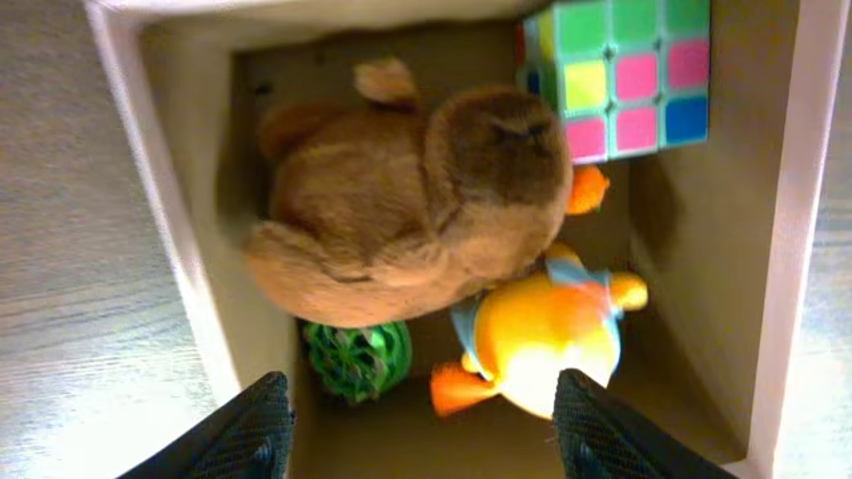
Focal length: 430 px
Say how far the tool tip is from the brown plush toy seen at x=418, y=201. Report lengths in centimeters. ~6.8 cm
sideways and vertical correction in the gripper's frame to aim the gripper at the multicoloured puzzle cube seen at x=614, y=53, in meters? Right by 0.067 m, then up by 0.065 m
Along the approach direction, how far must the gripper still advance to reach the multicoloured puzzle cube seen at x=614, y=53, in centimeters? ~9.7 cm
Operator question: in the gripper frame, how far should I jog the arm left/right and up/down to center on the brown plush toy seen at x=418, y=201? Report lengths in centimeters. Left by 0.3 cm, then up by 2.0 cm
